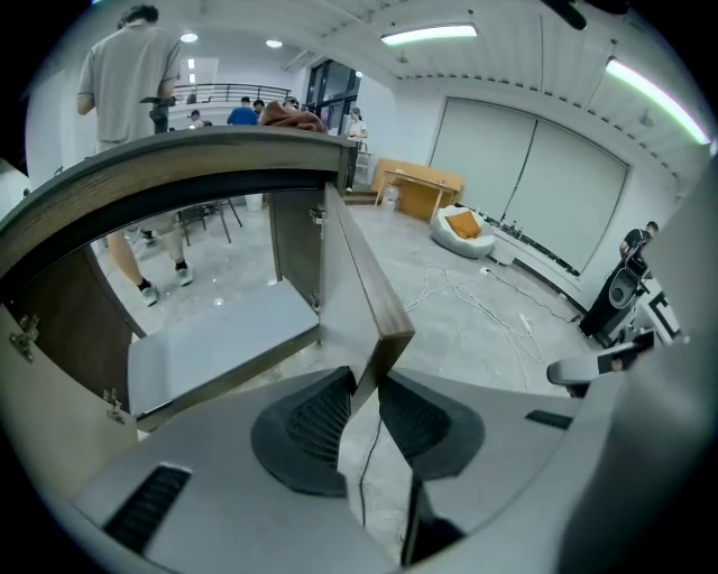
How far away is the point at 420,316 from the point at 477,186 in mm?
3007

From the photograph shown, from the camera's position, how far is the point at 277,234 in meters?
0.674

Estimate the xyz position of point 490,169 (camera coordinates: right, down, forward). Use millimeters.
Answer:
(2229, -2008, 2193)

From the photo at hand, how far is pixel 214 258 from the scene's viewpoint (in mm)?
1095

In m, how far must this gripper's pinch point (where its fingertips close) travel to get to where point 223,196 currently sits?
0.311

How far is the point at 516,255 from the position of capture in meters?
2.143

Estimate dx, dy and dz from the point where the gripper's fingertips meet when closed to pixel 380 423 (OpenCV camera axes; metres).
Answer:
(0.058, 0.462, 0.412)

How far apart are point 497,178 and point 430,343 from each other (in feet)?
10.507

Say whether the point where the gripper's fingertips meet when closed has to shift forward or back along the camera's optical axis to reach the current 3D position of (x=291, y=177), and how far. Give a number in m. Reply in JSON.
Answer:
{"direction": "forward", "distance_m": 0.154}

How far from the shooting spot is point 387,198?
300.8 cm

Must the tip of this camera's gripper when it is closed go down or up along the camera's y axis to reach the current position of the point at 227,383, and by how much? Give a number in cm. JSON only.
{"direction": "down", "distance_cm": 26.0}

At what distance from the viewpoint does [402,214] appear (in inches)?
119.71

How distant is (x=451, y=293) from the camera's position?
128.3 cm

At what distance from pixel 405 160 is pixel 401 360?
153.24 inches

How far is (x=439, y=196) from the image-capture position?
2.408m

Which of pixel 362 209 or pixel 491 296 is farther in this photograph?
pixel 362 209

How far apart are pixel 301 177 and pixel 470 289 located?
1.562m

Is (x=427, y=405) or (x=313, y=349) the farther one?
(x=313, y=349)

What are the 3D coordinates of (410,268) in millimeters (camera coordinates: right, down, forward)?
(417, -142, 1467)

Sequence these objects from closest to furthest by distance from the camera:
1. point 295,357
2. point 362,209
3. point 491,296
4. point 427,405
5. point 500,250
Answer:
point 427,405
point 295,357
point 491,296
point 500,250
point 362,209

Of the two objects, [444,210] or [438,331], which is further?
[444,210]

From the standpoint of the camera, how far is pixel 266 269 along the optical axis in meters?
1.104

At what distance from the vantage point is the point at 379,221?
244.5 cm

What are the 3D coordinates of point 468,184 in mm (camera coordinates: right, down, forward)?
(1948, -1858, 2568)

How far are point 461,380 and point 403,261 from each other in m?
1.101

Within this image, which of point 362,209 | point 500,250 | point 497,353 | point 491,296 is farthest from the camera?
point 362,209

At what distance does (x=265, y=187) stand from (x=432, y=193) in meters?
3.280
